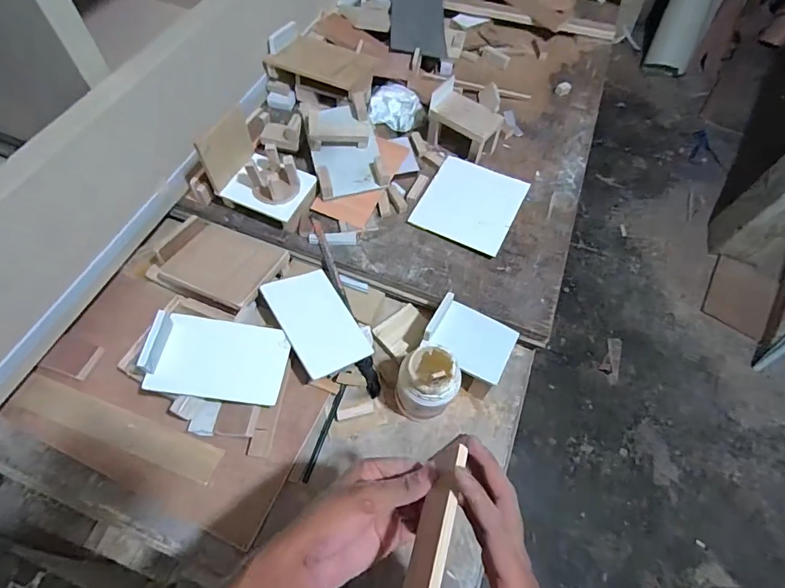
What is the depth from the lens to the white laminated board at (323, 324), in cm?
61.3
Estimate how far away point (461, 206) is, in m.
0.72
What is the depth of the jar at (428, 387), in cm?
55.1
